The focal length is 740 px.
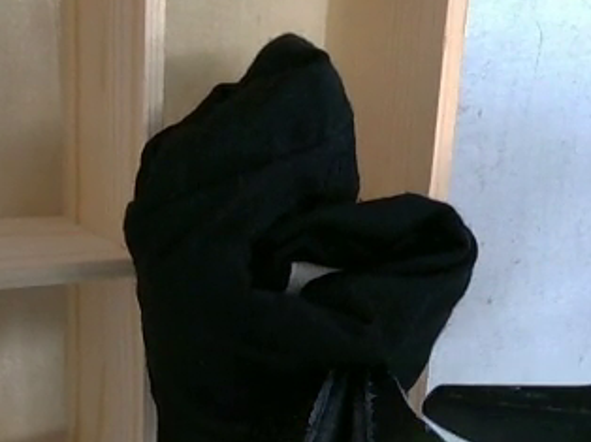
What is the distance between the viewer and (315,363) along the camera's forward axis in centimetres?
12.9

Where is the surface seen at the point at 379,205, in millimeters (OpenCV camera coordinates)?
(16, -3, 141)

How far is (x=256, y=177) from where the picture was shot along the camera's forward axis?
0.443 ft

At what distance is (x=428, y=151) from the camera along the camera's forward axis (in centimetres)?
19.2

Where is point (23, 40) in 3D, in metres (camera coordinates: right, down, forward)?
(-0.062, -0.042, 0.183)

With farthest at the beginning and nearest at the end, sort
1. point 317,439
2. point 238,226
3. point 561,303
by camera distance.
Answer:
point 561,303
point 238,226
point 317,439

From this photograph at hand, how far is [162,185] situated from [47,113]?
0.221 ft

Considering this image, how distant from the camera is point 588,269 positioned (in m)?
0.322

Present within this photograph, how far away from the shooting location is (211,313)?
0.132 m

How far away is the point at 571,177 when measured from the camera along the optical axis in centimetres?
30.3

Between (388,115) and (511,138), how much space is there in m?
0.092

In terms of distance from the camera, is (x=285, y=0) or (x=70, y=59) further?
(x=285, y=0)

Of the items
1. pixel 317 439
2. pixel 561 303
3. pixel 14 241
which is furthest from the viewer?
pixel 561 303

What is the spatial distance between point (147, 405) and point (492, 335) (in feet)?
0.576

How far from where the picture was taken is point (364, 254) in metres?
0.141

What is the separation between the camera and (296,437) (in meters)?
0.094

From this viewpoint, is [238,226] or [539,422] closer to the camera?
[238,226]

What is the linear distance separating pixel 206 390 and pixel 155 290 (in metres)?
0.021

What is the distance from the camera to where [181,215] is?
13.3 cm

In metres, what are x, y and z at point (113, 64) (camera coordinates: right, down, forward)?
(-0.038, -0.033, 0.166)

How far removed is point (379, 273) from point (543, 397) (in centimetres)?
6.1

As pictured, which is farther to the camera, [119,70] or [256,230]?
[119,70]

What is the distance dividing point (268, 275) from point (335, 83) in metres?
0.040
